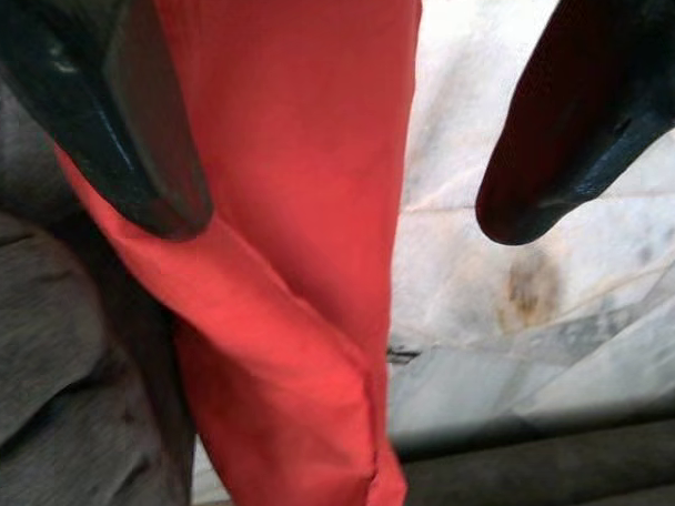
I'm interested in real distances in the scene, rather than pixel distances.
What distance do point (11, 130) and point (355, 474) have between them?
0.620ft

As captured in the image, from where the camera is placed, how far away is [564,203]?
0.08 m

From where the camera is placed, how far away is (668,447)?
843mm

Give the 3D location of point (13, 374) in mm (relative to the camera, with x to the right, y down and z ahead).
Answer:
(-66, 25, 90)

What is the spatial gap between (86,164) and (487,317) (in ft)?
2.60

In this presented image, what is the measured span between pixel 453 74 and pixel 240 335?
51.6cm

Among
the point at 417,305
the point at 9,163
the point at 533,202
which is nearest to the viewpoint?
the point at 533,202

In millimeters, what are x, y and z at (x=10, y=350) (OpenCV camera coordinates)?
(-68, 20, 91)

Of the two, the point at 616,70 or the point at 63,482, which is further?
the point at 63,482

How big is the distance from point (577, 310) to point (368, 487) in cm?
74.3

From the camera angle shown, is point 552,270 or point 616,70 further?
point 552,270

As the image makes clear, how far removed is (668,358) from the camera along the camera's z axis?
3.056 feet

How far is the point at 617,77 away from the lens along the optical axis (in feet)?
0.18

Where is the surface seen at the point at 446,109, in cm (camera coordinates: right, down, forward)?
(14.2, -18.7, 57.2)

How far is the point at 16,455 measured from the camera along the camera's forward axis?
0.09 meters

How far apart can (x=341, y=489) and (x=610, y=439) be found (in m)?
0.87

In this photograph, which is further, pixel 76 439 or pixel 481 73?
pixel 481 73

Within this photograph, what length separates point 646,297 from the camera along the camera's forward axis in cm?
82.7

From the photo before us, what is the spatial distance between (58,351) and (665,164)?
83.3cm

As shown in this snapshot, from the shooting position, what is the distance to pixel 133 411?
0.389 feet

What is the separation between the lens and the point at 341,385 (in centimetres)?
16.5

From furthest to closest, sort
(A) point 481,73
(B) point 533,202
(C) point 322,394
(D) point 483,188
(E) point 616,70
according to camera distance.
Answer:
(A) point 481,73 → (C) point 322,394 → (D) point 483,188 → (B) point 533,202 → (E) point 616,70

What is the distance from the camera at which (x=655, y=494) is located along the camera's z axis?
2.517ft
